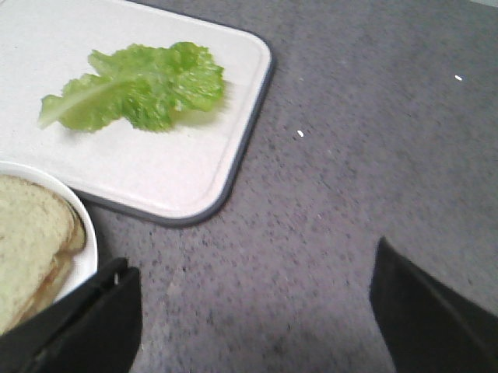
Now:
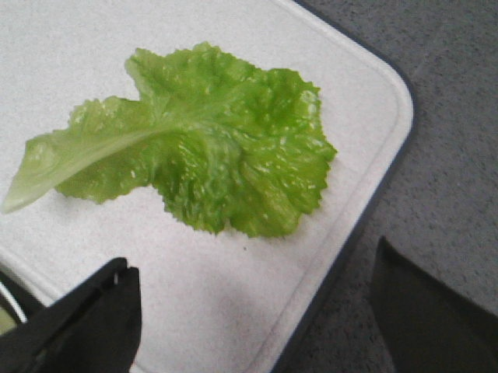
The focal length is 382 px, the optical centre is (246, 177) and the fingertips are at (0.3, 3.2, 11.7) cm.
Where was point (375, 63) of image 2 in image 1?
[240, 33]
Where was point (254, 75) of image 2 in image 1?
[167, 49]
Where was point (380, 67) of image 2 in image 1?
[243, 35]
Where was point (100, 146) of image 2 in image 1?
[85, 91]
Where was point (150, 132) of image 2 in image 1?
[113, 82]
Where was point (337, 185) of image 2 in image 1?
[235, 94]
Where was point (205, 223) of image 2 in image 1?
[160, 127]
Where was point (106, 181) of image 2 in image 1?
[94, 117]
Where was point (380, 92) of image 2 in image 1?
[247, 46]
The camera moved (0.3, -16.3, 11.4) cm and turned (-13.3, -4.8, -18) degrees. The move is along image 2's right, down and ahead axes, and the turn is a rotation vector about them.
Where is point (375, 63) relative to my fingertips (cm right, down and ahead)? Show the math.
In image 1: (240, 33)
Lens distortion: small
Without the rotation = (240, 33) rotated by (13.3, 4.8, 18) degrees = (339, -69)
Shift in y = -69 - 63 = -132 px
Pixels from centre = -69 - 177 = -246 px
Depth = (focal length · move down - pixels from centre · move ahead) / shift = (382 · (-16.3) - (-246) · 11.4) / (-132) = (-6226.6 - (-2804.4)) / (-132) = -3422.2 / (-132) = 25.9 cm
Right of the camera = (x - centre x) · depth / focal length = (375 - 246) · 25.9 / 382 = 8.7 cm
Down from the camera = (y - centre y) · depth / focal length = (63 - 177) · 25.9 / 382 = -7.7 cm
Offset = (right, down, depth) - fingertips = (8.7, -7.7, 25.9) - (0.3, 3.2, 11.7) = (8.4, -10.9, 14.2) cm
Between the fingers? no
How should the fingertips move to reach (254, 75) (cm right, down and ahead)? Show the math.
In image 1: (167, 49)
Lens distortion: small
Without the rotation = (167, 49) rotated by (13.3, 4.8, 18) degrees = (255, -73)
Shift in y = -73 - 75 = -148 px
Pixels from centre = -73 - 177 = -250 px
Depth = (focal length · move down - pixels from centre · move ahead) / shift = (382 · (-16.3) - (-250) · 11.4) / (-148) = (-6226.6 - (-2850)) / (-148) = -3376.6 / (-148) = 22.8 cm
Right of the camera = (x - centre x) · depth / focal length = (254 - 246) · 22.8 / 382 = 0.5 cm
Down from the camera = (y - centre y) · depth / focal length = (75 - 177) · 22.8 / 382 = -6.1 cm
Offset = (right, down, depth) - fingertips = (0.5, -6.1, 22.8) - (0.3, 3.2, 11.7) = (0.2, -9.3, 11.1) cm
Between the fingers? no
